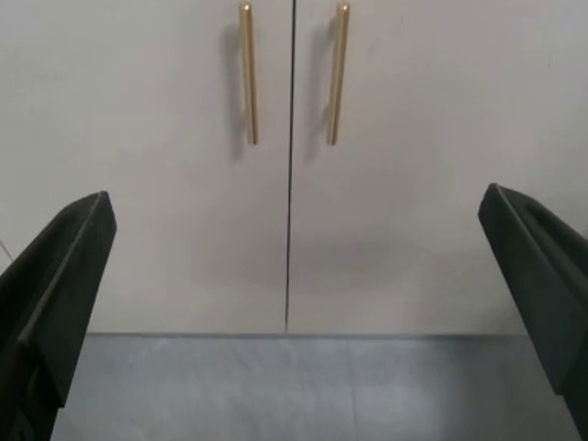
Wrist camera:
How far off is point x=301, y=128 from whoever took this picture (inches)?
19.8 inches
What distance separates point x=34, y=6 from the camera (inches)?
15.3 inches
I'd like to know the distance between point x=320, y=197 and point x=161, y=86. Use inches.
8.7 inches
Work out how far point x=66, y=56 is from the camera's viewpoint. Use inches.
16.7 inches
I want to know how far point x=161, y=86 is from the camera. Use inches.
17.9 inches
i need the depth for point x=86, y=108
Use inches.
18.3 inches
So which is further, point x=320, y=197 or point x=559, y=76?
point x=320, y=197
